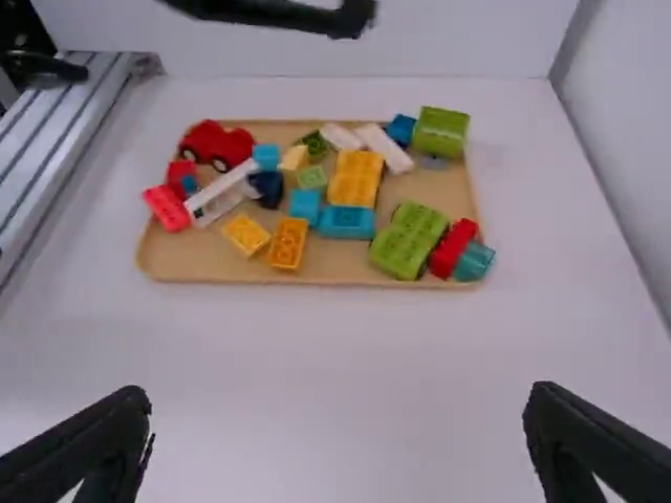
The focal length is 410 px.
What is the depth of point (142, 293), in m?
0.432
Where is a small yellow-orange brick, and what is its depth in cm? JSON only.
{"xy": [246, 234], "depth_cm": 44.5}
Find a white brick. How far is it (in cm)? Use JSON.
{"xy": [223, 194], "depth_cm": 47.2}
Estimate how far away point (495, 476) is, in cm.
32.9
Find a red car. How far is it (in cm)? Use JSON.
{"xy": [215, 145], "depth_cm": 52.3}
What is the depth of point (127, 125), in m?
0.601
